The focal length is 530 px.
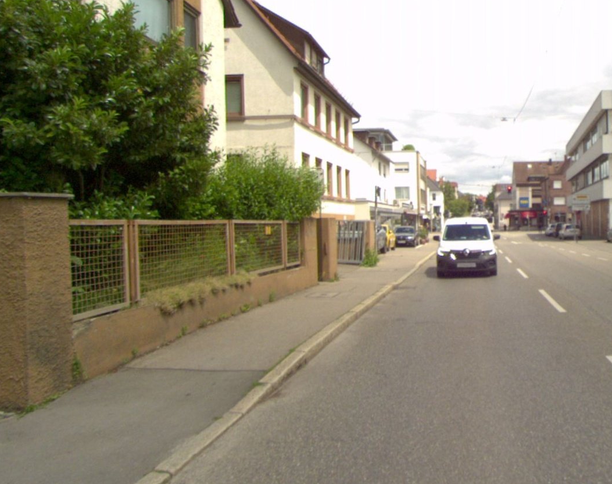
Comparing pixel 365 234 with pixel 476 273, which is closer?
pixel 476 273

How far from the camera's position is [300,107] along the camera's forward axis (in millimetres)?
21770

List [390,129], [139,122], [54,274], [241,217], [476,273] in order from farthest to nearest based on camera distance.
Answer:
[390,129] > [476,273] > [241,217] > [139,122] > [54,274]

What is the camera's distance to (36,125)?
5.97m

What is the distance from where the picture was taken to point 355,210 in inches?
1205

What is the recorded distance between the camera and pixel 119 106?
276 inches

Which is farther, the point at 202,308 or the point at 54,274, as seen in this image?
the point at 202,308

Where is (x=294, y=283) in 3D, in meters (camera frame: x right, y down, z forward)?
(-0.07, 0.85, 11.57)

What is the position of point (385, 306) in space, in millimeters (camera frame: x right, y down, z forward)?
(1743, 1355, 11192)

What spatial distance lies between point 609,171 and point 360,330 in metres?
37.8

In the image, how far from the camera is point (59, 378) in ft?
18.3

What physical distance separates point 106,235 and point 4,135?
1.22 metres

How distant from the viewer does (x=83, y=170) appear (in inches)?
241

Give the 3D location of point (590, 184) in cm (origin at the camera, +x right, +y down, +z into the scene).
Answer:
(2922, -602, 4903)

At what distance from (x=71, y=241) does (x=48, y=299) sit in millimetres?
651

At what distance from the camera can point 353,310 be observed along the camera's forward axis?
10.0 meters

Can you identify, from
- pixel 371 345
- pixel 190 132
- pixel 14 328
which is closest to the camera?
pixel 14 328

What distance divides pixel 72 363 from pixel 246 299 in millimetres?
3683

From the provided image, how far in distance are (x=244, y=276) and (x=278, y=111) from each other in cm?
1295

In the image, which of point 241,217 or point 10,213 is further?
point 241,217

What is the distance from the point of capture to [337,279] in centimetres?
1459

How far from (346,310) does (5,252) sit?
588 centimetres

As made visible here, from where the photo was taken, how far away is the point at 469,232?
16981mm
